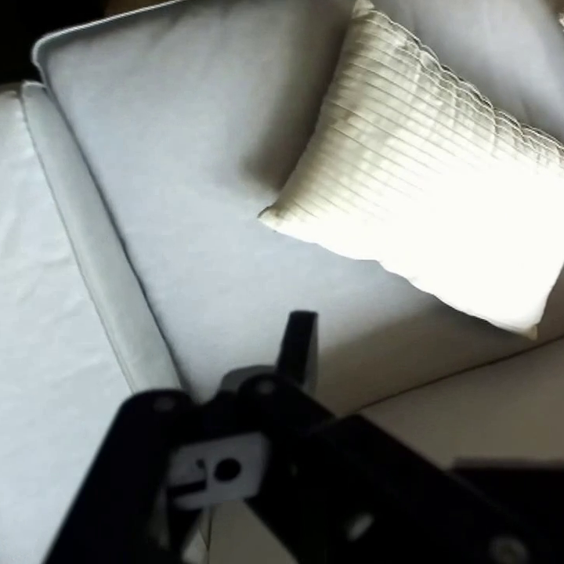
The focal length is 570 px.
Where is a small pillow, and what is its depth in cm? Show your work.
Position in the image: (433, 189)
Edges: (398, 274), (479, 95)
Apparent size = sqrt((479 - 398)**2 + (274 - 95)**2) = 196 px
Physical size ~ 24.1 cm
Depth = focal length * physical size / apparent size = 570 * 24.1 / 196 = 70.1 cm
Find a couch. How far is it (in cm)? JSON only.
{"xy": [75, 279], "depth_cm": 67.0}
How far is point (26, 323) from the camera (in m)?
0.670
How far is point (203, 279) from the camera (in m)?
0.777
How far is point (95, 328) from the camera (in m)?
0.679
